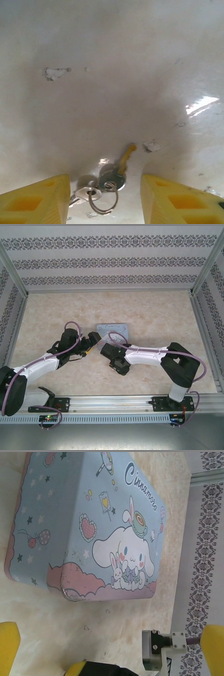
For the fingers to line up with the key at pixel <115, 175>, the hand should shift 0.5 cm right.
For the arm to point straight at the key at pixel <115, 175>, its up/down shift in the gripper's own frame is 0.5 cm up.
